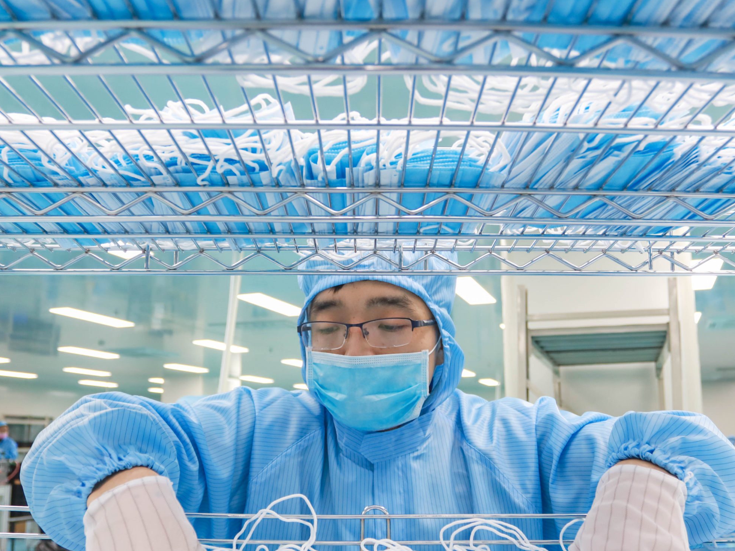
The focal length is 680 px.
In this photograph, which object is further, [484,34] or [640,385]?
[640,385]

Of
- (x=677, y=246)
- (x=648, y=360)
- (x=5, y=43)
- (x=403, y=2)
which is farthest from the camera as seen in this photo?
(x=648, y=360)

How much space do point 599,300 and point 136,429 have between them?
2747mm

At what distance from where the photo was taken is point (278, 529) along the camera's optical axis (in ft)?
4.38

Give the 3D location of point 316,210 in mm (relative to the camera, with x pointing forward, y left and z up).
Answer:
(1072, 80, 101)

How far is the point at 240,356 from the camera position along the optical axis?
6.02 m

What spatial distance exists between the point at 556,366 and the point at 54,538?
4333 millimetres

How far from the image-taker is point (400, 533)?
129 centimetres

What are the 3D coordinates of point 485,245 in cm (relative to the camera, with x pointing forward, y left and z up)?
(122, -21, 5)

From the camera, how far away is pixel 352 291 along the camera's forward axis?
1426mm

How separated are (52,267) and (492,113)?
83 centimetres

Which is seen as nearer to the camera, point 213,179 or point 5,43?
point 5,43

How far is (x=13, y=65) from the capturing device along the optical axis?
56 centimetres

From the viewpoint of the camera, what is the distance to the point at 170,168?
3.18 ft

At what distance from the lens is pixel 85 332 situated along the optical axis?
8443 millimetres

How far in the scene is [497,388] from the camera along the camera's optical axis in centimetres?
510

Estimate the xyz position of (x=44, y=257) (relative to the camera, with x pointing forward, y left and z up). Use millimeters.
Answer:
(1190, 559, 28)

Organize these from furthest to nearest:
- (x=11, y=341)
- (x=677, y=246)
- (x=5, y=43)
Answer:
(x=11, y=341)
(x=677, y=246)
(x=5, y=43)

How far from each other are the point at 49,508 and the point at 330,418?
0.63 m

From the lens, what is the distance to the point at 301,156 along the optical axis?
0.96 m

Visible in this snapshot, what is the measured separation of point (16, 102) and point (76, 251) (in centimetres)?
41

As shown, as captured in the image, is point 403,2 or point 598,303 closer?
point 403,2

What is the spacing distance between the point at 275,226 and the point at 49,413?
41.8 feet
